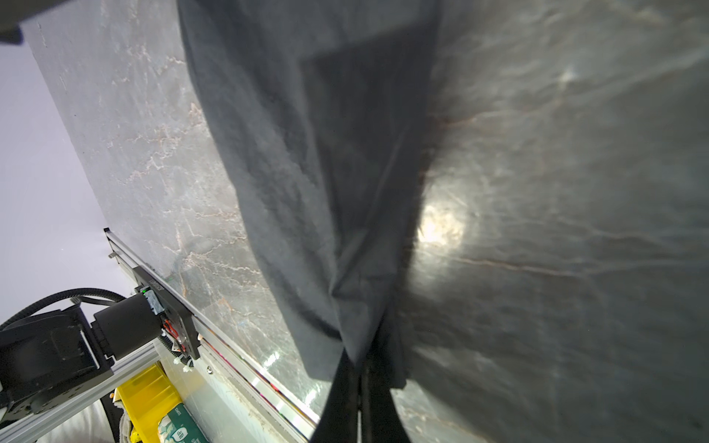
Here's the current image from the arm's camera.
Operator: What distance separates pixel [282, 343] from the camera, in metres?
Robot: 0.154m, roughly.
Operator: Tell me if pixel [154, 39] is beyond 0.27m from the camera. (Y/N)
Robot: N.
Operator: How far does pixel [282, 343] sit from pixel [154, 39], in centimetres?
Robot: 17.6cm or so.
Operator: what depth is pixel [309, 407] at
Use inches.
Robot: 6.4in or so.
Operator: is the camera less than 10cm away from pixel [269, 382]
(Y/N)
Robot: N.
